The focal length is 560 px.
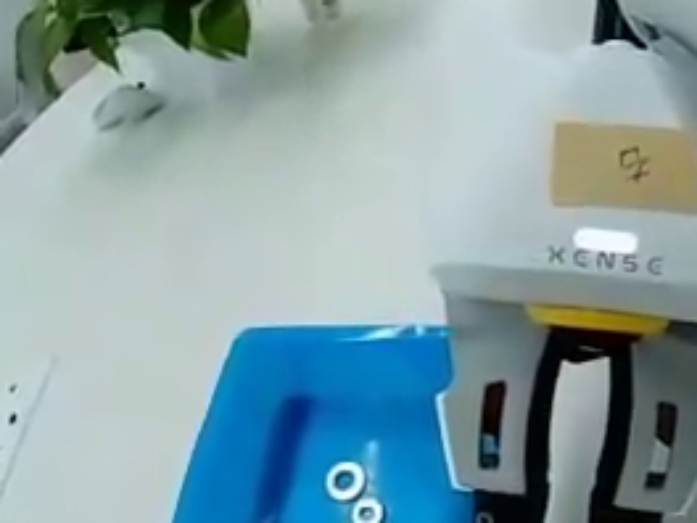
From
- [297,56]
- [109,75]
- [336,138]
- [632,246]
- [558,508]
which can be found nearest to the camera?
[632,246]

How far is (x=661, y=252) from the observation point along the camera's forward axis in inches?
3.00

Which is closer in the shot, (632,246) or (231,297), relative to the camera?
(632,246)

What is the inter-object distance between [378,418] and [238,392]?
0.236 feet

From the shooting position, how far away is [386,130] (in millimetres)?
490

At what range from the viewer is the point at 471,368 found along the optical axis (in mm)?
157

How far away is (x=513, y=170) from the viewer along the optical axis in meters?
0.09

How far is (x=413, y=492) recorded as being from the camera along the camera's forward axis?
0.784 feet

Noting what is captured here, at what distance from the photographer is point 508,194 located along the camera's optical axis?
0.09 m

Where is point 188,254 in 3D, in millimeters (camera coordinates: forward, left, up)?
(437, 130, 8)

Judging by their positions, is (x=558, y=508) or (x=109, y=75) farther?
(x=109, y=75)

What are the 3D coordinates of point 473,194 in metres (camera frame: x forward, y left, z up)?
(0.092, -0.021, 0.011)

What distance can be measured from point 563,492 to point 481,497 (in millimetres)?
88

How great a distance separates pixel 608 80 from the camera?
87 mm

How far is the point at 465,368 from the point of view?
158 mm

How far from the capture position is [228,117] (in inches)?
24.31

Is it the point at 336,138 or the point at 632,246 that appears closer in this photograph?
the point at 632,246

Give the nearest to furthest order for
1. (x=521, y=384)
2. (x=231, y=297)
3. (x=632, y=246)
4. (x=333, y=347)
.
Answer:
1. (x=632, y=246)
2. (x=521, y=384)
3. (x=333, y=347)
4. (x=231, y=297)

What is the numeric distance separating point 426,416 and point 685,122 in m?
0.21

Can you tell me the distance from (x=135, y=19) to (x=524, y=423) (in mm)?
547

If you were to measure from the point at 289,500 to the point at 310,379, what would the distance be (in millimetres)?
62

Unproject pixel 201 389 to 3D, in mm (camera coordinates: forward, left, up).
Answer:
(330, 93, -73)

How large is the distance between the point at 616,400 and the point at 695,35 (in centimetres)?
10.8
